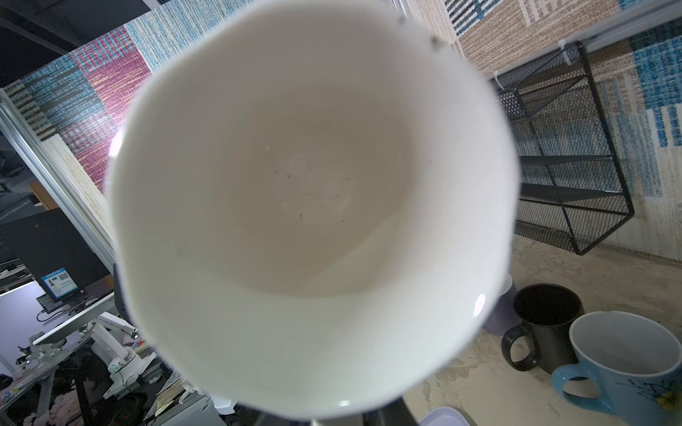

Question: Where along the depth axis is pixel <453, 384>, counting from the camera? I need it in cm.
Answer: 41.6 cm

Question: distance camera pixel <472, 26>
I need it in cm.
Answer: 53.4 cm

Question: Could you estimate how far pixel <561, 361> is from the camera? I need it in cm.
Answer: 33.7 cm

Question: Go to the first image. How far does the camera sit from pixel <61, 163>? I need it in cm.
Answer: 61.9 cm

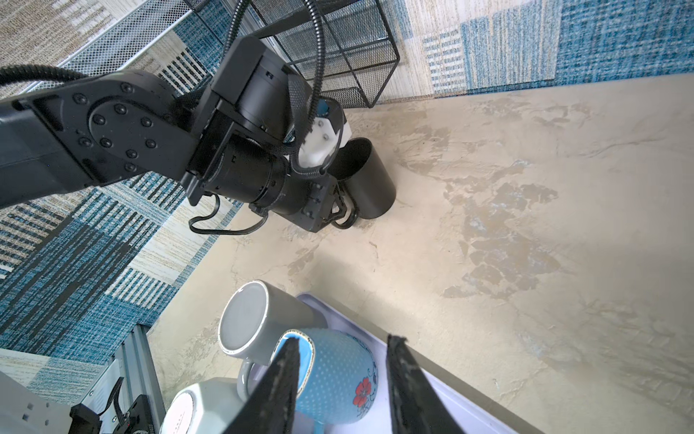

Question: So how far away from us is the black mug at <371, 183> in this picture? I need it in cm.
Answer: 35.5 cm

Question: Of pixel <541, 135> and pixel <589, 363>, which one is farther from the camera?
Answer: pixel <541, 135>

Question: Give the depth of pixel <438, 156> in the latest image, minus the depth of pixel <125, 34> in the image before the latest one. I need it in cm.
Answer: -19.9 cm

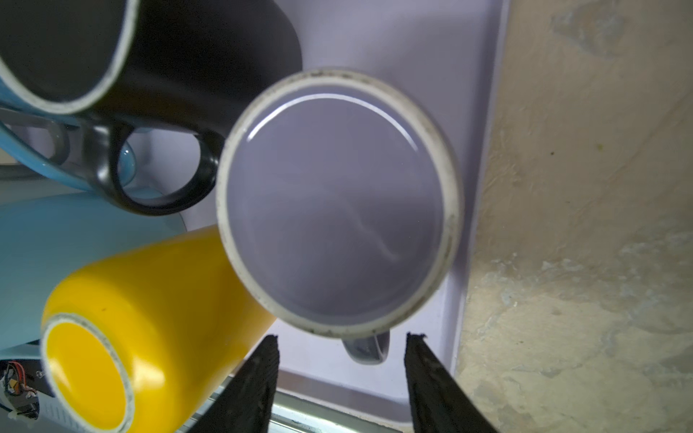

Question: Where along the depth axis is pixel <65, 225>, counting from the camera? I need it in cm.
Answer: 14.0 cm

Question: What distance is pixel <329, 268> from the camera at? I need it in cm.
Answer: 7.5 cm

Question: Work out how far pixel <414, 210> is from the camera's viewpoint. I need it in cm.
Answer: 6.6 cm

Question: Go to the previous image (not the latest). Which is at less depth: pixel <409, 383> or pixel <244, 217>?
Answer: pixel <409, 383>

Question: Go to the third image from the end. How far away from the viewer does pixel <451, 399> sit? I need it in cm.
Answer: 39.9 cm

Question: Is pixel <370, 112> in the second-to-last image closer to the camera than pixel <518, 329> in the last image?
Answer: no

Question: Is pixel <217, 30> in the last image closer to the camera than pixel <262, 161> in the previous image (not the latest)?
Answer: yes

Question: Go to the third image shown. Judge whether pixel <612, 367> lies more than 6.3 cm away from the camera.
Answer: yes

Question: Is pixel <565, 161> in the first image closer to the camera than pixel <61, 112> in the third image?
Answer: no

